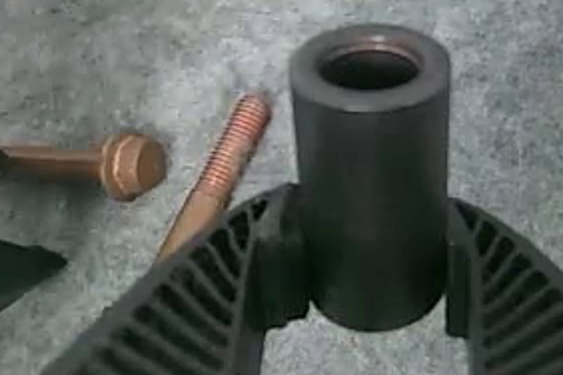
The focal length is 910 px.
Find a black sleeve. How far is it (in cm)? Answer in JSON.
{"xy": [370, 140], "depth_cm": 10.8}
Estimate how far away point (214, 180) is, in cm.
24.2
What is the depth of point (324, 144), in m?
0.11
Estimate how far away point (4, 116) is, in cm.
27.2
